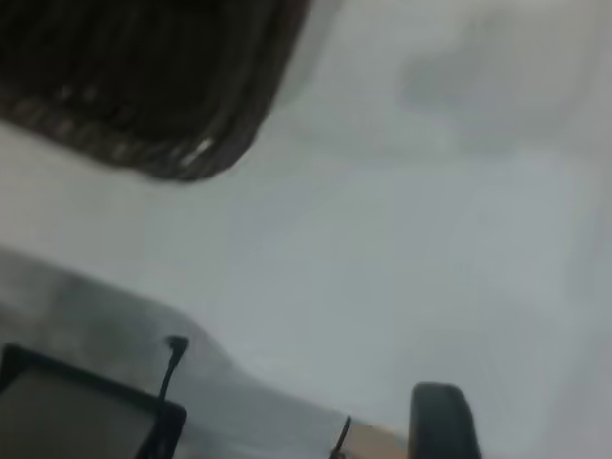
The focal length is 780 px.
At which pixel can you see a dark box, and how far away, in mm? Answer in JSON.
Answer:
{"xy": [40, 448], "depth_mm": 694}

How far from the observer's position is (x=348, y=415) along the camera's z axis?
40.7 cm

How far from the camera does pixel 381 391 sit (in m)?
0.40

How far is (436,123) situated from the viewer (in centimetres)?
34.1

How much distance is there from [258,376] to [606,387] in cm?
17.0

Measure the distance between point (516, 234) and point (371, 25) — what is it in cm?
11.3

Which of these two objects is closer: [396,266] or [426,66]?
[426,66]

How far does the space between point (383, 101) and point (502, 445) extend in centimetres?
18.6

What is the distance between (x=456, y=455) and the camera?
101 millimetres

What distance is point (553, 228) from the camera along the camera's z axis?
1.148 feet

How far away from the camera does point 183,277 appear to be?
0.39 m

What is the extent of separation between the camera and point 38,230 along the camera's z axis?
397mm

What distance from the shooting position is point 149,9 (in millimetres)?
318

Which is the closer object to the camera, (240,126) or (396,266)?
(240,126)

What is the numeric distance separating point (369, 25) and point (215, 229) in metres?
0.12

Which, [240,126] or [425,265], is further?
[425,265]

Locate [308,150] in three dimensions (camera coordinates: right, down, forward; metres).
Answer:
(0.001, -0.036, 0.356)

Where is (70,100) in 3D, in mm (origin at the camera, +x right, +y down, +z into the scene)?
(-79, -44, 267)
